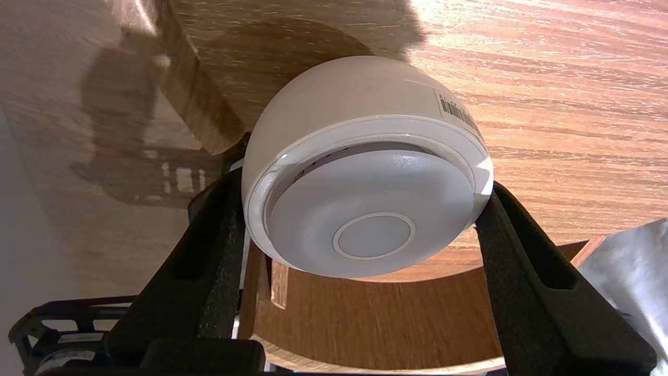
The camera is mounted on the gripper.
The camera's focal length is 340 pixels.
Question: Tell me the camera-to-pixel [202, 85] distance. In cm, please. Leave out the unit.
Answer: 14.3

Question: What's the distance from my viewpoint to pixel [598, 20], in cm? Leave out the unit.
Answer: 14.1

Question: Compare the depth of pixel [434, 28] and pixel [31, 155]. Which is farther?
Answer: pixel [31, 155]

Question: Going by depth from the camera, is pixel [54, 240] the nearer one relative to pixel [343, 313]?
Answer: No.

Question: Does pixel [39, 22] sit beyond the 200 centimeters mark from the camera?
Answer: No.

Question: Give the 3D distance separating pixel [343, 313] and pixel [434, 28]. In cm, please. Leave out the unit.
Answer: 30.1

